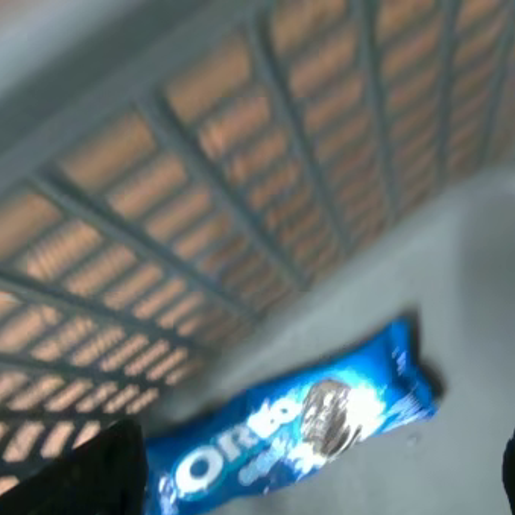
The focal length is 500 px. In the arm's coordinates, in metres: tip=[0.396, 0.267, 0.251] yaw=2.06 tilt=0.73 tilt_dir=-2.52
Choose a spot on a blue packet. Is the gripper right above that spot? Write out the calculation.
Blue packet: pixel (243, 453)
Spot straight below the gripper: (360, 424)
Error right in the image ≈ -0.071 m
Error up in the image ≈ -0.018 m
Image right, in the arm's axes = (cos(yaw), sin(yaw)) = (cos(2.06), sin(2.06)) = (-0.470, 0.883)
Image up, in the arm's axes = (-sin(yaw), cos(yaw)) = (-0.883, -0.470)
Move = error right × image right + error up × image up = -0.071 × (-0.470, 0.883) + (-0.018) × (-0.883, -0.470) = (0.049, -0.054) m
Goal = tip + move = (0.396, 0.267) + (0.049, -0.054) = (0.445, 0.213) m
Distance to move = √(0.049² + (-0.054)²) = 0.073 m
Lined up (within 0.02 m)? 0.073 ≥ 0.02, so no
